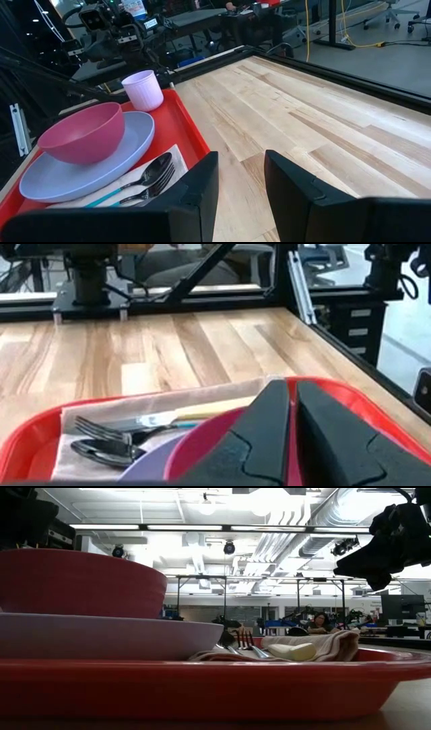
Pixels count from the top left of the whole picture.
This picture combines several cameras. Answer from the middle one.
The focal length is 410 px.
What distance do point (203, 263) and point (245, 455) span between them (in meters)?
0.714

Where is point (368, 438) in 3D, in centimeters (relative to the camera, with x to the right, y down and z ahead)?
(2.7, 1.3, 7.1)

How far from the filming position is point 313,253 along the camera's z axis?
3340 millimetres

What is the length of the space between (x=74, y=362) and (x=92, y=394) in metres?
0.102

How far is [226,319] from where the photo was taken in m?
0.749

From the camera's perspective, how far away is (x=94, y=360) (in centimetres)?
59.6

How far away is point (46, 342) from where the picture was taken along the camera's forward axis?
0.655 m

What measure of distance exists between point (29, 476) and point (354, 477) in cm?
36.8

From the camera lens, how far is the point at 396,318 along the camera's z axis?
3017 millimetres

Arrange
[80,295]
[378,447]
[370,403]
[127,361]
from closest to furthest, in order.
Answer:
1. [378,447]
2. [370,403]
3. [127,361]
4. [80,295]

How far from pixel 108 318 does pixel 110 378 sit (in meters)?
0.241

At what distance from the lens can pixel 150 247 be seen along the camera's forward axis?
1737 millimetres

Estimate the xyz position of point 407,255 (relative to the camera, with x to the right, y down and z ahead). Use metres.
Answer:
(0.384, -0.220, 0.770)

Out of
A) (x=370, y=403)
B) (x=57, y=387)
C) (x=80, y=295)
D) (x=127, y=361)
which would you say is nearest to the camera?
(x=370, y=403)

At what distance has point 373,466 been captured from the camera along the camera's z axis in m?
0.063

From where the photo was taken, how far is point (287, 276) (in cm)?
78.4

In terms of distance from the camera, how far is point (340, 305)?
0.826 m

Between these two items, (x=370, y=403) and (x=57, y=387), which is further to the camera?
(x=57, y=387)

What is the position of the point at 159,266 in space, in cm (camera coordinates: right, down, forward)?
(-26.8, -48.0, 198.9)

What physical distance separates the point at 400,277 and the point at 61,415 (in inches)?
28.23

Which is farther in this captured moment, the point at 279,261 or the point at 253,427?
the point at 279,261

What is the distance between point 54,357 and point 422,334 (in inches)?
106.21

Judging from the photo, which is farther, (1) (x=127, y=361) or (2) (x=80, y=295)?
(2) (x=80, y=295)
